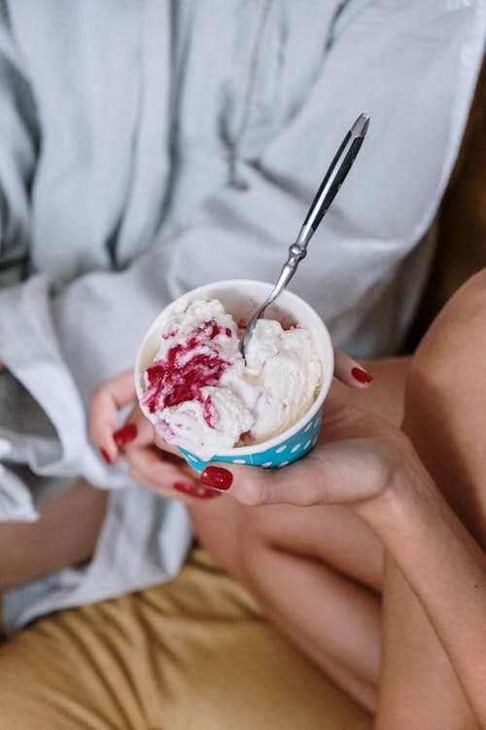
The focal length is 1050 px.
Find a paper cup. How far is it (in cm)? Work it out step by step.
Pixel: (242, 310)
Edges: (213, 283), (295, 460)
Apparent size = √((295 - 213)² + (460 - 283)²) = 195 px
True size ≈ 9.4 cm
Depth = focal length × true size / apparent size = 1050 × 9.4 / 195 = 50.6 cm
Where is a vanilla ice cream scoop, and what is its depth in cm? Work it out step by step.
Pixel: (226, 383)
Edges: (145, 388), (322, 373)
Apparent size = √((322 - 145)² + (388 - 373)²) = 178 px
True size ≈ 8.2 cm
Depth = focal length × true size / apparent size = 1050 × 8.2 / 178 = 48.4 cm
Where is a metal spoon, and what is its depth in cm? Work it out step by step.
Pixel: (315, 215)
Edges: (243, 355), (367, 116)
Apparent size = √((367 - 243)² + (355 - 116)²) = 269 px
True size ≈ 12.5 cm
Depth = focal length × true size / apparent size = 1050 × 12.5 / 269 = 48.8 cm
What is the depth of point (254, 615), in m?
0.711
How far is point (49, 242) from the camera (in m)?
0.736
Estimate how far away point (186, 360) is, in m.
0.485
